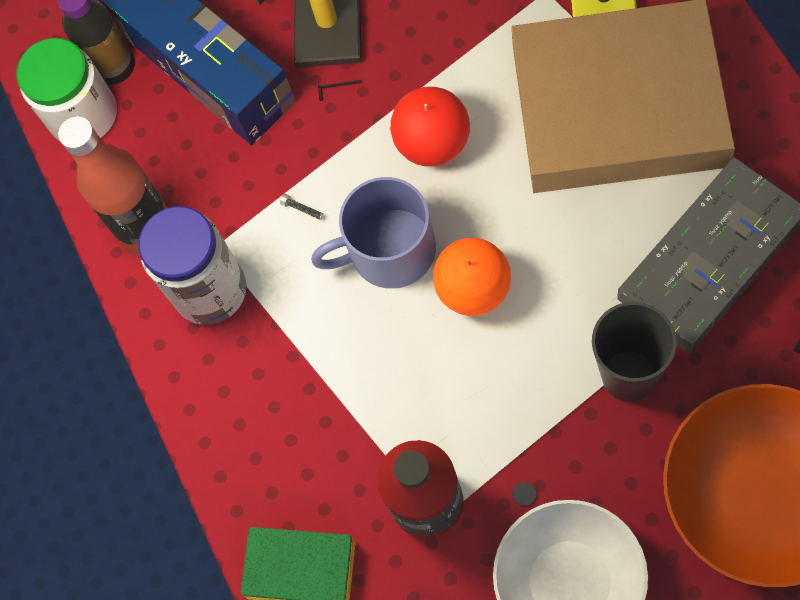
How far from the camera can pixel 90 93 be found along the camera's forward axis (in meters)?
1.425

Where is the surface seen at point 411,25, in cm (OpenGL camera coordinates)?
(1.2, 29.1, -149.8)

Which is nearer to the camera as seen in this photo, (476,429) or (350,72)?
(476,429)

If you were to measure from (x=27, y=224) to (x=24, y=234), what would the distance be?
18 millimetres

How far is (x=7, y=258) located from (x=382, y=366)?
1.119 meters

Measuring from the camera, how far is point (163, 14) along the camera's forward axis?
1453 millimetres

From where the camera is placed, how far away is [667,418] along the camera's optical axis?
4.352 feet

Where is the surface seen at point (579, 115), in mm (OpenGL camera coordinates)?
(177, 181, -1389)

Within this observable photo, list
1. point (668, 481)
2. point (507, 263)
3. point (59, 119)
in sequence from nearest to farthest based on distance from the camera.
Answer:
1. point (668, 481)
2. point (507, 263)
3. point (59, 119)

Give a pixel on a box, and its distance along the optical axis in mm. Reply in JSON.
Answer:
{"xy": [621, 96], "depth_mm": 1391}

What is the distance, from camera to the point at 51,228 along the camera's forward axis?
7.559ft

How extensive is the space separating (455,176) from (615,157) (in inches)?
6.52

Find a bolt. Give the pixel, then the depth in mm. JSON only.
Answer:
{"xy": [300, 207], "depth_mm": 1430}

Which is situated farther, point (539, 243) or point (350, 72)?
point (350, 72)

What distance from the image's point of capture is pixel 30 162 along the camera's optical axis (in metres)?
2.349

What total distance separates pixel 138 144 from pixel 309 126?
0.599ft

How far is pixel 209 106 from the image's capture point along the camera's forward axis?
1.476m

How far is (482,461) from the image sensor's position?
133.1 cm

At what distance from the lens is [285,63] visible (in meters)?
1.500
